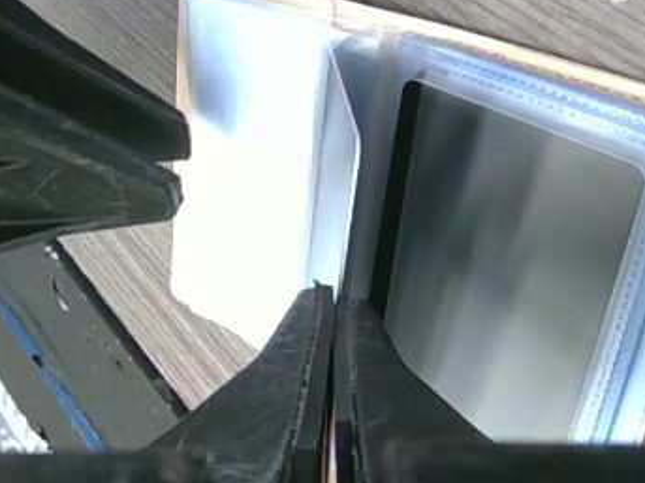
Q1. I'm wondering how far the surface at x=519, y=374 is from the surface at x=49, y=10.
A1. Roughly 210 millimeters.

Q2. Of the two, the surface at x=519, y=374 and the surface at x=275, y=254, which one is farther back?
A2. The surface at x=275, y=254, it's more distant.

Q3. distance from camera to the surface at x=243, y=25?
A3. Approximately 196 millimeters.

Q4. The surface at x=578, y=412 vs the surface at x=49, y=10: is the first one farther from the camera?
A4. No.

Q5. Tell me the distance from the viewpoint to the surface at x=527, y=0.
A5. It's 149 millimeters away.

Q6. Calculate the distance from the surface at x=275, y=254 to the surface at x=243, y=25.
A6. Somewhere around 58 millimeters.

Q7. What is the depth value of the surface at x=143, y=309?
A7. Depth: 285 millimeters.

Q8. What is the direct line distance between the surface at x=143, y=309 and the surface at x=578, y=412?
A8. Approximately 174 millimeters.

